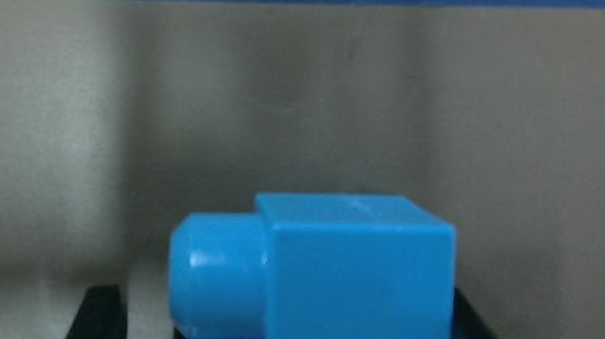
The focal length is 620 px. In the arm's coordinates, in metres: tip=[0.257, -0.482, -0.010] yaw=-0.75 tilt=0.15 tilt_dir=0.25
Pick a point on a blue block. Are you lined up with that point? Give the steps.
Blue block: at (338, 282)
Spot straight below the gripper: (278, 307)
Error right in the image ~ 0.007 m
Error up in the image ~ 0.017 m
Image right, in the arm's axes = (cos(yaw), sin(yaw)) = (cos(-0.75), sin(-0.75)) = (0.732, -0.682)
Image up, in the arm's axes = (-sin(yaw), cos(yaw)) = (0.682, 0.732)
Move = error right * image right + error up * image up = 0.007 * (0.732, -0.682) + 0.017 * (0.682, 0.732) = (0.017, 0.008) m
Target = tip + move = (0.257, -0.482) + (0.017, 0.008) = (0.274, -0.474) m
Distance to move = sqrt(0.017**2 + 0.008**2) = 0.019 m
Lined up (within 0.02 m)? 0.019 < 0.02, so yes
